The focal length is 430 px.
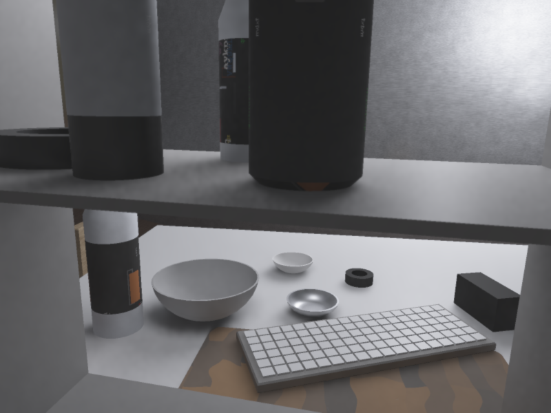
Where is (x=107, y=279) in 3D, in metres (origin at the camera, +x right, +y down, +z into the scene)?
(-0.245, 0.107, 0.622)

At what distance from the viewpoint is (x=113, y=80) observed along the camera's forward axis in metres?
0.259

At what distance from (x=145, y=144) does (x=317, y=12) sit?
0.135m

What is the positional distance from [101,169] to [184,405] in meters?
0.336

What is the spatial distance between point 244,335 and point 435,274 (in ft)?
1.584

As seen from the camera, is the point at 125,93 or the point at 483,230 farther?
the point at 125,93

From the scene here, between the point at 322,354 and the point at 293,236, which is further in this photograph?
the point at 293,236

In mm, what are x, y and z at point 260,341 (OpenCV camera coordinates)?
(-22, 194, 613)

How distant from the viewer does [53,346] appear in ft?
1.579

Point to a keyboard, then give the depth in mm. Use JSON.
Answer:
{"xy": [355, 345], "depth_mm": 601}

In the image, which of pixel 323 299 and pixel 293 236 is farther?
pixel 293 236

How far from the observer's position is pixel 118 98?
10.31 inches

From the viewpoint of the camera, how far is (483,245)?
110.8 centimetres

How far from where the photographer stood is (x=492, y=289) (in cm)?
70.2

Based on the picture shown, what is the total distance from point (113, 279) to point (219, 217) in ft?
1.550

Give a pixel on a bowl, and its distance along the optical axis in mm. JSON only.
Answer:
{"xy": [293, 261], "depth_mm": 950}

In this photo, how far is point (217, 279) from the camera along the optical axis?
802 millimetres

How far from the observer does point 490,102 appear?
8.419 ft

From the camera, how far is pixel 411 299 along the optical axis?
791mm
